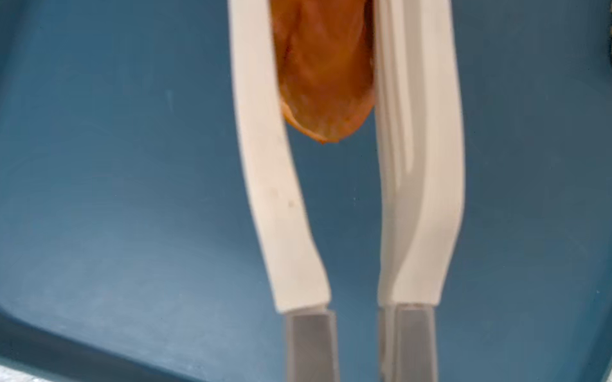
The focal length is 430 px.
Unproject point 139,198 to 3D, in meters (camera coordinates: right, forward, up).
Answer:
(-0.059, 0.166, -0.003)

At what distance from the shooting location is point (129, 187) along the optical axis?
0.543 ft

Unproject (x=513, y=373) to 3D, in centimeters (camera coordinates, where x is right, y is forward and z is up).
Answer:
(9.8, 18.7, -8.0)

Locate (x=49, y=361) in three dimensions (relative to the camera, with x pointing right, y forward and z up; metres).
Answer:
(-0.090, 0.162, -0.057)

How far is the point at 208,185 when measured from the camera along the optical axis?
167 mm

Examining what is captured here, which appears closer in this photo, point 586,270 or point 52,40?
point 52,40

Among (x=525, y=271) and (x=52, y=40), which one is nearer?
(x=52, y=40)

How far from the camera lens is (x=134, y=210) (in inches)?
6.54

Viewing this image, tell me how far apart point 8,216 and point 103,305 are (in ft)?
0.14

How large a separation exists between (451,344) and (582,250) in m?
0.07

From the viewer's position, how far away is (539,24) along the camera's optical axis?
175 mm

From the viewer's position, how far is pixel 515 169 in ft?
0.59

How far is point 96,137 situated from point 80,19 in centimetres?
3.7

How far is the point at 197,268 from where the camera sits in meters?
0.17

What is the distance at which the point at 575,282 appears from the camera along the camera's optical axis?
0.610ft

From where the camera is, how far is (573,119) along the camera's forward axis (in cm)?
18.0

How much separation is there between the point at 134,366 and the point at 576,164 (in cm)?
20.0

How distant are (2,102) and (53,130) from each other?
1.7 centimetres

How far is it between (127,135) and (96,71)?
0.02 m

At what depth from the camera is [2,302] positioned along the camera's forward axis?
0.17 metres
